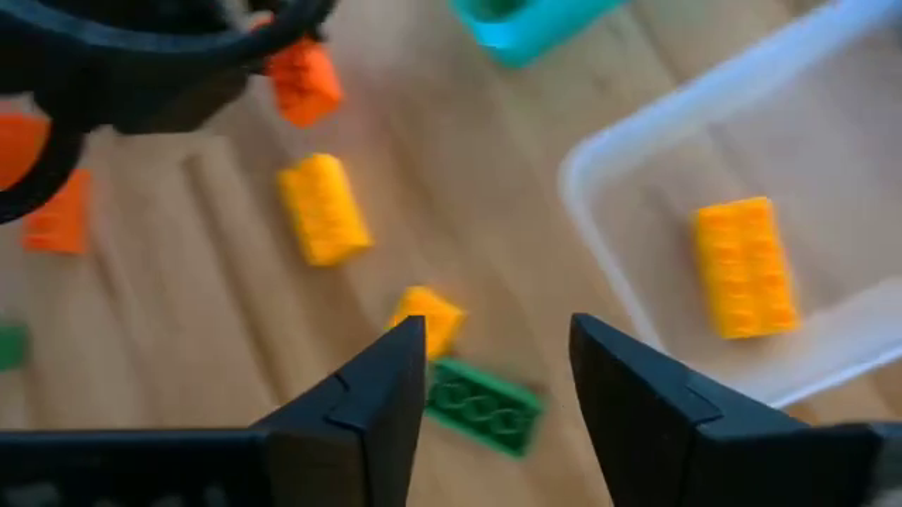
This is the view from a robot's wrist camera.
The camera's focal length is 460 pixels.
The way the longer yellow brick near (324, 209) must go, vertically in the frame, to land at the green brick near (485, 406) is down.
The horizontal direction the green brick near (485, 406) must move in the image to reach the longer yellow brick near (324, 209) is left.
